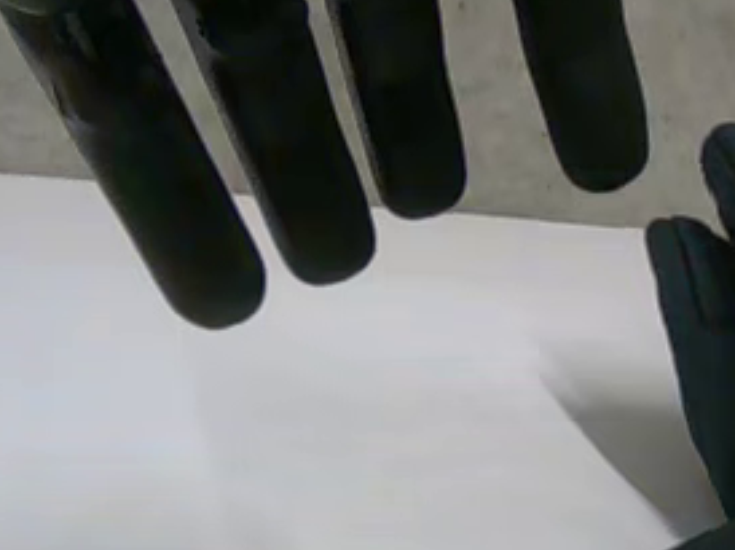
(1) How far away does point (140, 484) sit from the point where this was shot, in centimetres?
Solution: 33.8 centimetres.
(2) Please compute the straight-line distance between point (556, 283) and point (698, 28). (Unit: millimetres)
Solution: 255 millimetres.
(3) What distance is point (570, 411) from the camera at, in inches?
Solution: 17.1 inches.
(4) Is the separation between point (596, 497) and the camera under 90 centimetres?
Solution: Yes.
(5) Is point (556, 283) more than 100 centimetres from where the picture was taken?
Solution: No.
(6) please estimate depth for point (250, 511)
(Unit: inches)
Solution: 13.0 inches.
